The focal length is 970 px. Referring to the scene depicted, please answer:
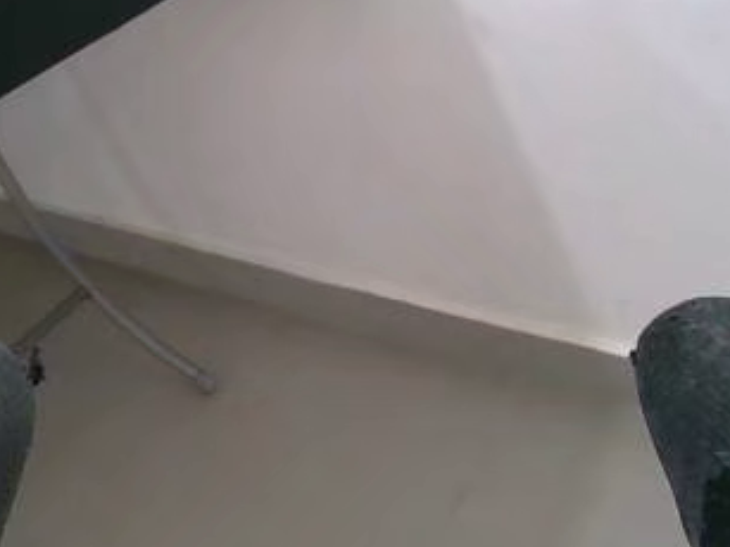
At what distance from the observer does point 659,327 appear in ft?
0.33

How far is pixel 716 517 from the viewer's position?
3.39 inches

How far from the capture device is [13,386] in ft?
0.30

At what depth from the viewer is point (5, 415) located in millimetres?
88

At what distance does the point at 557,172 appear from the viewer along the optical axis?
3.395 ft

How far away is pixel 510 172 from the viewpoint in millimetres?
1060
